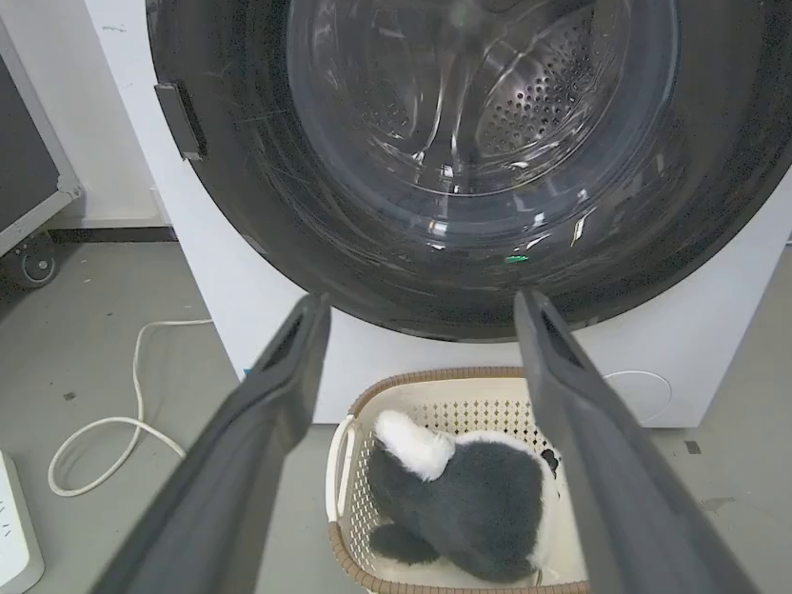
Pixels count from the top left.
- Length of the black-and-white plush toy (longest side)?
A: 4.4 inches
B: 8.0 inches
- B: 8.0 inches
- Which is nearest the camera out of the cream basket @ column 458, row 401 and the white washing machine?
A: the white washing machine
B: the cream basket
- A: the white washing machine
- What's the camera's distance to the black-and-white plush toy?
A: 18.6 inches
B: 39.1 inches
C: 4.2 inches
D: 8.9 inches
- A: 18.6 inches
